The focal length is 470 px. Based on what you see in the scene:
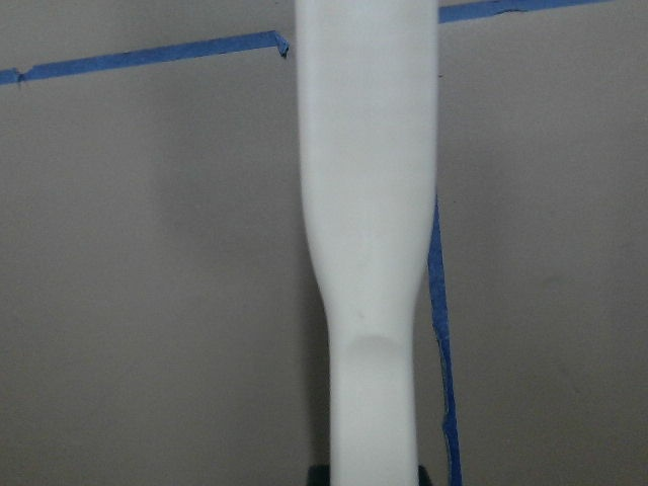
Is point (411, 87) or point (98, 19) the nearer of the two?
point (411, 87)

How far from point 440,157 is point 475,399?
15.7cm

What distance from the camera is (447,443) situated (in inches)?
11.98

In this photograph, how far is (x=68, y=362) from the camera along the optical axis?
32.8 centimetres

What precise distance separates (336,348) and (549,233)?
226mm

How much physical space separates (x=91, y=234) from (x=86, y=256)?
1.6 cm

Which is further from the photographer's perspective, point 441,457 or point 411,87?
point 441,457

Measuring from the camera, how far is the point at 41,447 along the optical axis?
33.3 centimetres

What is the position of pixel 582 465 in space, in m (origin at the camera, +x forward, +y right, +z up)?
(0.297, 0.164, -0.143)

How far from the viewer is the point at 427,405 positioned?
0.304 m

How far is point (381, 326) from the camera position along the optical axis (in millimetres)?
113

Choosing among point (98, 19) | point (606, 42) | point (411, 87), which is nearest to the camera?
point (411, 87)

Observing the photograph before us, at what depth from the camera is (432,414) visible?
0.999 feet

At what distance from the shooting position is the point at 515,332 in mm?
298

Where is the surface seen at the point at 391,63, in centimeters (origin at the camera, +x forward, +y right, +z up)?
(10.9, 1.5, 4.2)

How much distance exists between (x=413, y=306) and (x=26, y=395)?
0.330m

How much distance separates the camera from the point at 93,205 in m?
0.320

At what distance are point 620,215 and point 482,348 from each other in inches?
4.66

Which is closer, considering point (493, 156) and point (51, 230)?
point (493, 156)

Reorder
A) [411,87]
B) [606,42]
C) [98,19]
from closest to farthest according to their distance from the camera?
[411,87] → [606,42] → [98,19]

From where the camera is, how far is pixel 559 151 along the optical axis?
0.290 m

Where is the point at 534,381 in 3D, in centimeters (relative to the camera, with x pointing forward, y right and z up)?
(29.8, 13.3, -8.9)

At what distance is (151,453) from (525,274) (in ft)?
0.915
